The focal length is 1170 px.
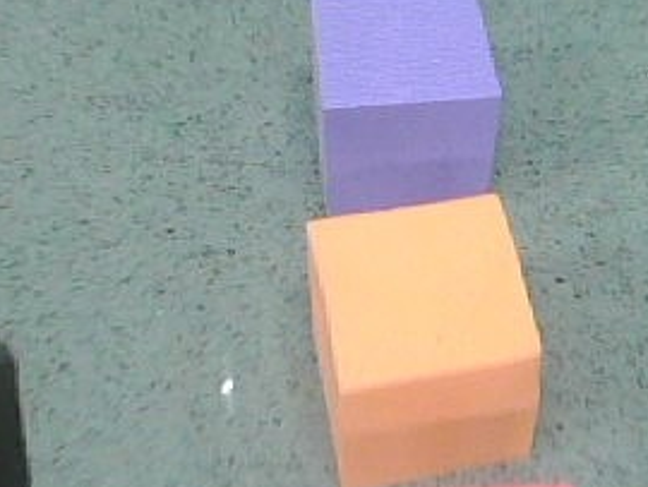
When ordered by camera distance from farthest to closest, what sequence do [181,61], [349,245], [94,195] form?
[181,61] → [94,195] → [349,245]

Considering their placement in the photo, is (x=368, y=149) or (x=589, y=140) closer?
(x=368, y=149)

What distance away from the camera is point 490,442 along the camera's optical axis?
35.5 cm

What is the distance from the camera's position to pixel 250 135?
1.512 ft

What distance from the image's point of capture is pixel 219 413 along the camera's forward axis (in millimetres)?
388

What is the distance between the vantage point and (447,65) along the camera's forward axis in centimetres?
39.6

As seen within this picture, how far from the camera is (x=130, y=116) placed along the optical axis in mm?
469

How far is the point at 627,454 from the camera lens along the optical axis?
373 millimetres

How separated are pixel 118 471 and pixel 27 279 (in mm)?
83

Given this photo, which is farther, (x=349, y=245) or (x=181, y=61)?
(x=181, y=61)

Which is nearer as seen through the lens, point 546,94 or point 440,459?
point 440,459

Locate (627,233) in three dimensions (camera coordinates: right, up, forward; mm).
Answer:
(112, 3, 427)

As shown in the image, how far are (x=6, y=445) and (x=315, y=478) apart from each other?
0.927 ft

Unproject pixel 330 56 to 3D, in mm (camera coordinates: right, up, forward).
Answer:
(2, 64, 400)

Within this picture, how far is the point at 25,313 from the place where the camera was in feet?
1.359

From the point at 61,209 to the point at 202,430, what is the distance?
108 mm

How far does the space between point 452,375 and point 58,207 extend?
185mm

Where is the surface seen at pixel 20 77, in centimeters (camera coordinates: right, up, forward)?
(-12.1, 6.7, 48.2)

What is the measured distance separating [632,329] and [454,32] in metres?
0.120

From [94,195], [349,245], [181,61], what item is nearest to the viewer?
[349,245]

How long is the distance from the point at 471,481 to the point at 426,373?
0.061 metres

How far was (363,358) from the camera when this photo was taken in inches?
12.77

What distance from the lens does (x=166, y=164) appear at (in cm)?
45.4
